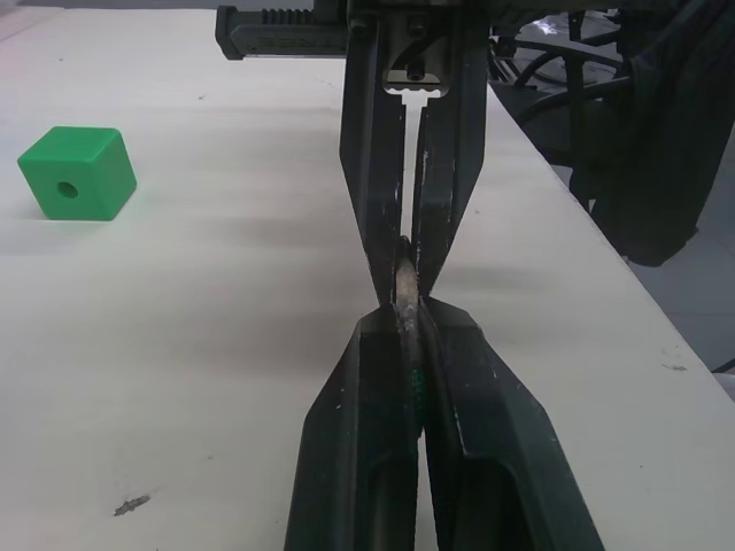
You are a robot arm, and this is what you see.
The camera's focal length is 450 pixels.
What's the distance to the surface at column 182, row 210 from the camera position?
197 mm or so.
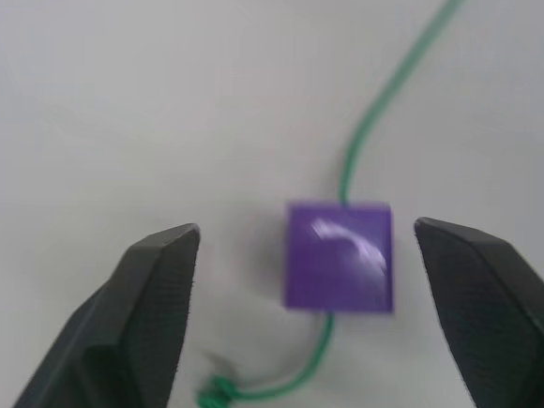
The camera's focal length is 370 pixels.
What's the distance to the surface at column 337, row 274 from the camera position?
99 mm or so.
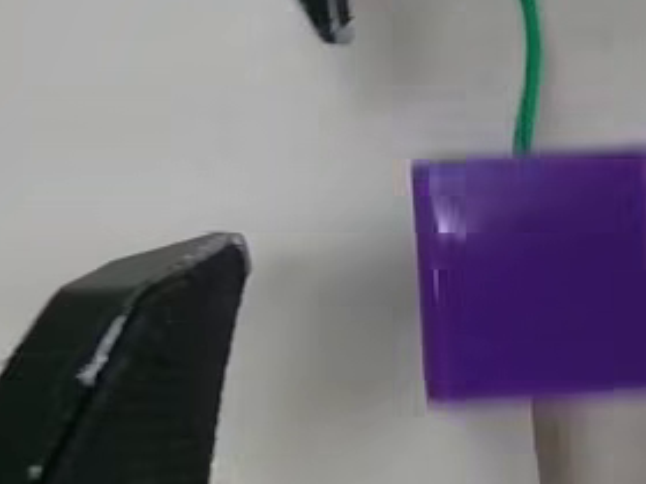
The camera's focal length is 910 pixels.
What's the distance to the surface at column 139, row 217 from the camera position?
134 mm or so.
